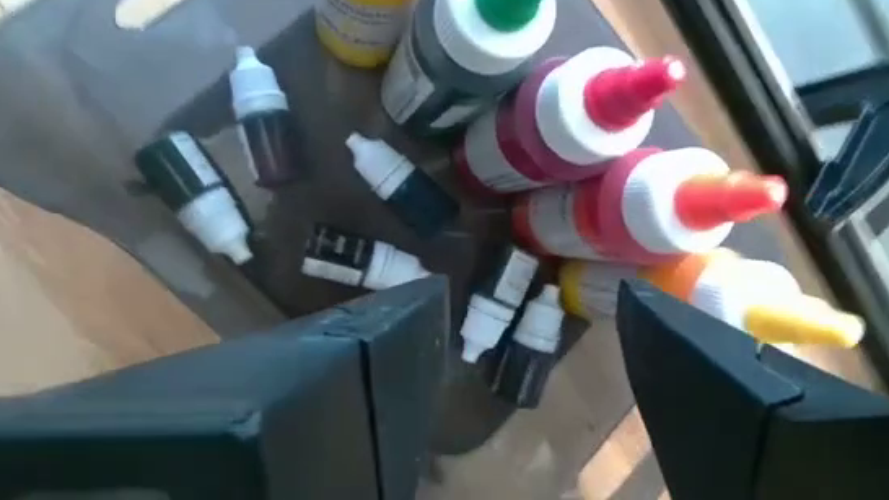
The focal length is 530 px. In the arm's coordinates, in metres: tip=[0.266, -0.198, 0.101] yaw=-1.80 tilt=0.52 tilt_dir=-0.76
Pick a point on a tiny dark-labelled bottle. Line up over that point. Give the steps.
Tiny dark-labelled bottle: at (264, 118)
Where the gripper would land: (441, 273)
Error right in the image ≈ -0.067 m
Error up in the image ≈ 0.057 m
Image right, in the arm's axes = (cos(yaw), sin(yaw)) = (cos(-1.80), sin(-1.80)) = (-0.227, -0.974)
Image up, in the arm's axes = (-sin(yaw), cos(yaw)) = (0.974, -0.227)
Move = error right × image right + error up × image up = -0.067 × (-0.227, -0.974) + 0.057 × (0.974, -0.227) = (0.071, 0.052) m
Target = tip + move = (0.266, -0.198) + (0.071, 0.052) = (0.337, -0.146) m
Distance to move = √(0.071² + 0.052²) = 0.088 m
Lined up to begin with (within 0.02 m)? 0.088 ≥ 0.02, so no
